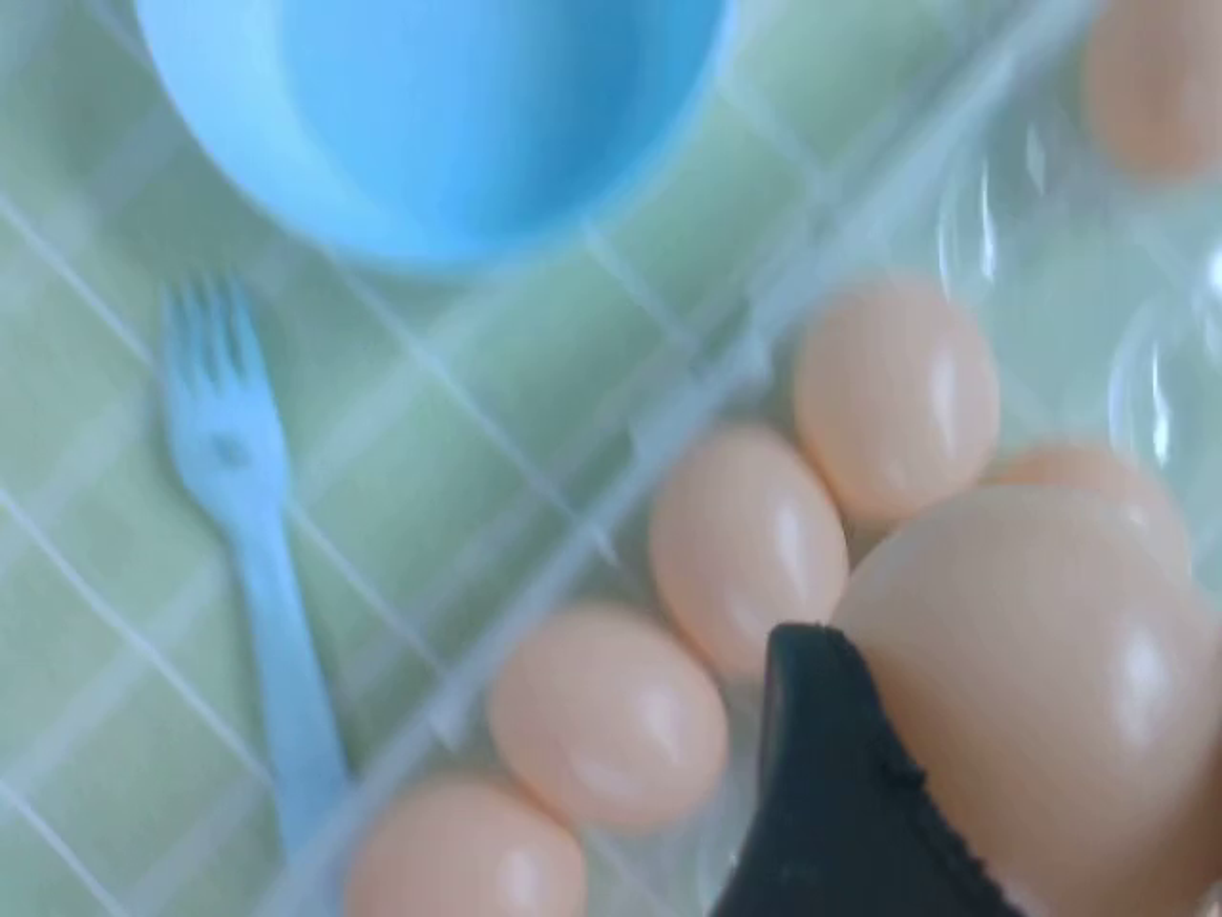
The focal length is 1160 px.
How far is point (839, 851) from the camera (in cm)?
7.4
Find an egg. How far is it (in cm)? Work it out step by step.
Pixel: (604, 711)
Endpoints: (527, 639), (696, 808)
Apparent span = √((696 - 527)² + (808 - 639)²) = 239 px
Real span ≈ 5.0 cm
Distance = focal length × real span / apparent span = 1160 × 5.0 / 239 = 24.3 cm
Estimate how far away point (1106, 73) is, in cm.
26.3
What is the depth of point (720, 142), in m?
0.291
